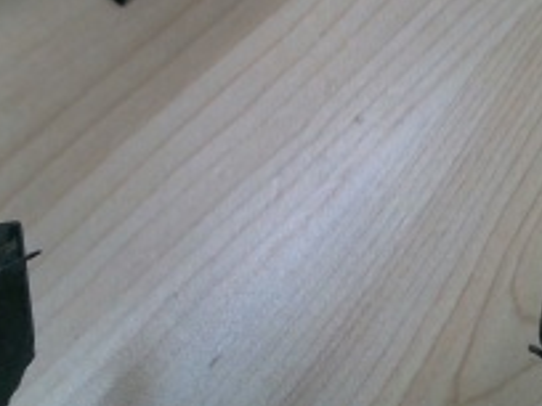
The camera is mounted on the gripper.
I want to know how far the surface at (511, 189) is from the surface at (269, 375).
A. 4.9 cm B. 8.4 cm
B
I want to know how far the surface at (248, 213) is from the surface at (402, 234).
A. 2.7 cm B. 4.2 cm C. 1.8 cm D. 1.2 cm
B
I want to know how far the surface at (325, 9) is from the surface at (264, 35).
2.2 cm
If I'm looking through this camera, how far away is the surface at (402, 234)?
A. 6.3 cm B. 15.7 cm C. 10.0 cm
B
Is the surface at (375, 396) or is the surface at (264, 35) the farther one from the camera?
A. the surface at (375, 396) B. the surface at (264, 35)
B
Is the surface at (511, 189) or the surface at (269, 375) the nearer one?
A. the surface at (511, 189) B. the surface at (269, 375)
B
